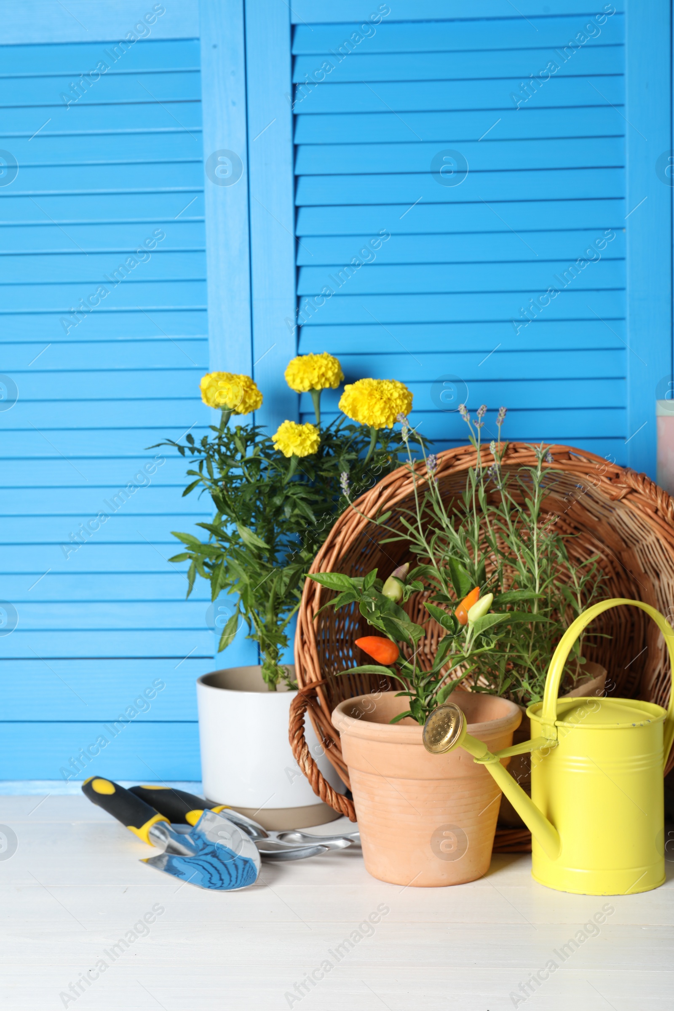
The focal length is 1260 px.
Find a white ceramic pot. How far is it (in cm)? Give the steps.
Pixel: (256, 751)
Opposite edges: (211, 672), (302, 826)
Span in the image = sqrt((302 - 211)**2 + (826 - 672)**2) = 179 px
Physical span ~ 14.9 cm
Depth = focal length * physical span / span in the image = 1260 * 14.9 / 179 = 104.9 cm
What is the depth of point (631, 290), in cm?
114.6
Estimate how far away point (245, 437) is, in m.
1.101
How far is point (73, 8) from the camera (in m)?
1.176
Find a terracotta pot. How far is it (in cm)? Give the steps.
Pixel: (421, 789)
Opposite edges: (393, 691), (442, 883)
Span in the image = sqrt((442 - 393)**2 + (883 - 691)**2) = 198 px
Physical span ~ 14.6 cm
Depth = focal length * physical span / span in the image = 1260 * 14.6 / 198 = 92.9 cm
